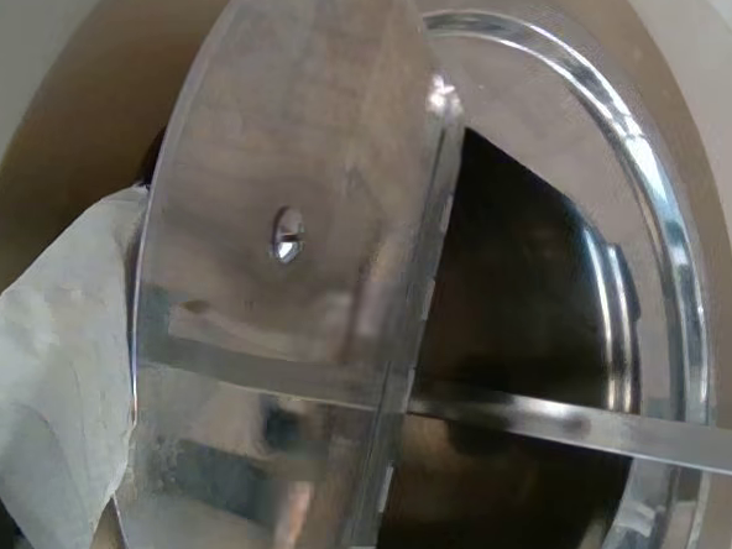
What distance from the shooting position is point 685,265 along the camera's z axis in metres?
0.304

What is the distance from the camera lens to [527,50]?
255 millimetres

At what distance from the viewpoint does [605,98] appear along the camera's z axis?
0.275 metres

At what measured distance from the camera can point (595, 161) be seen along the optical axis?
0.915 feet

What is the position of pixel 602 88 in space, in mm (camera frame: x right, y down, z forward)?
(83, -65, 274)

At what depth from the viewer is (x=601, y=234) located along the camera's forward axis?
0.914ft

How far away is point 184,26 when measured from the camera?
0.183 m

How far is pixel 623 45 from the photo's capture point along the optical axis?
291mm

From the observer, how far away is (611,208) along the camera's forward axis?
0.284 meters

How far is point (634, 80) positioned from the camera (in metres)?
0.294
